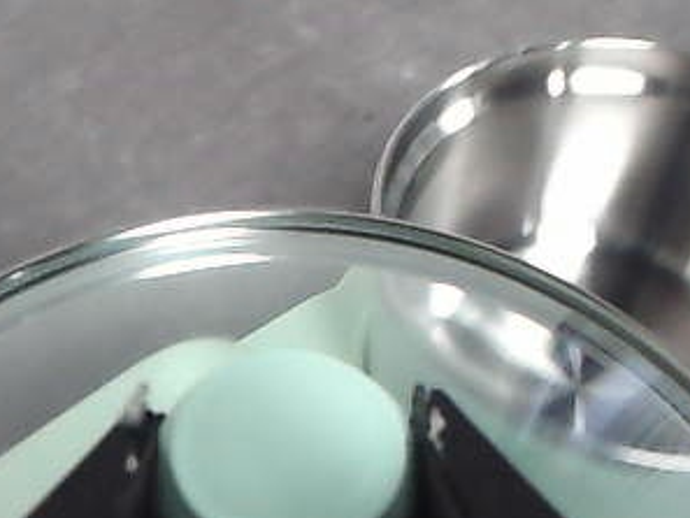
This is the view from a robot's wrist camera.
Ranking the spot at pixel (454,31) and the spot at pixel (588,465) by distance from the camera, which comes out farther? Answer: The spot at pixel (454,31).
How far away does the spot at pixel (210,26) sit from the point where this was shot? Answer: 560 millimetres.
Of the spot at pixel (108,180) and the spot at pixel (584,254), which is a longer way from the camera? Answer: The spot at pixel (108,180).
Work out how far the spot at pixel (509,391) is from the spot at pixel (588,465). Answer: 17 millimetres.
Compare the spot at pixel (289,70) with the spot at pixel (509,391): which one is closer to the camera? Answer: The spot at pixel (509,391).
